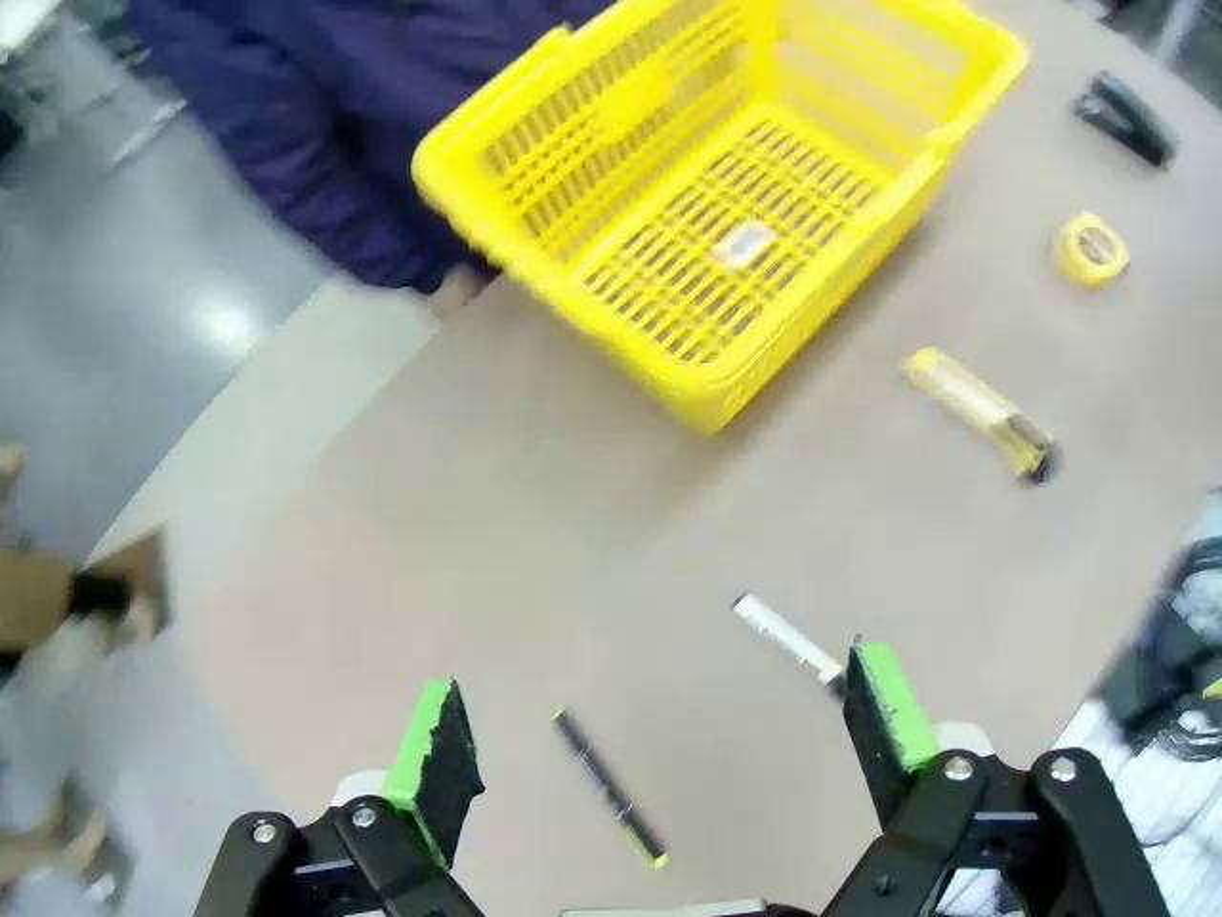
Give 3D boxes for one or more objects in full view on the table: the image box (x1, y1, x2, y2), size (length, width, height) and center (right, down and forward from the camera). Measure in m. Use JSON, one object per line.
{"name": "yellow tape roll", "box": [1056, 212, 1130, 288], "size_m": [0.086, 0.064, 0.022], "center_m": [0.431, -0.185, 0.495]}

